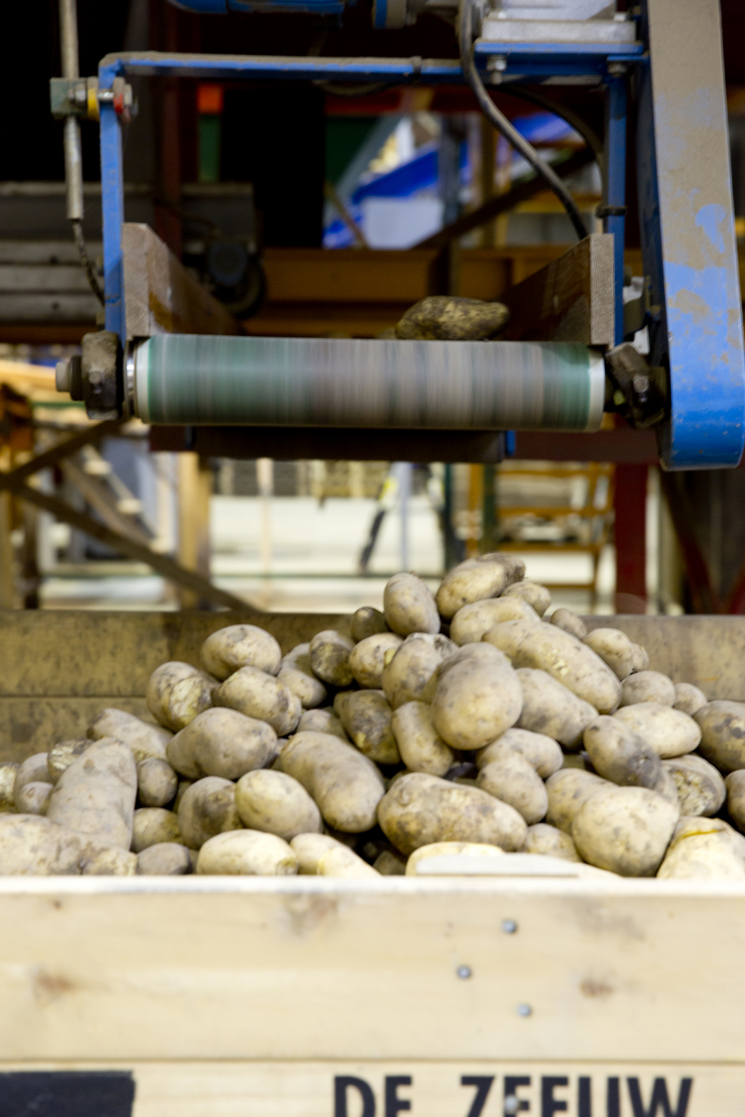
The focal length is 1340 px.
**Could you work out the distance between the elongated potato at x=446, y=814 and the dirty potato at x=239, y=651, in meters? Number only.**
0.309

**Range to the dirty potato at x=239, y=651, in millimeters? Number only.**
1297

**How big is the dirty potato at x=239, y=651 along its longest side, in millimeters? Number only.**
80

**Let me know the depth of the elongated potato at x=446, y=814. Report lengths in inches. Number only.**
42.5

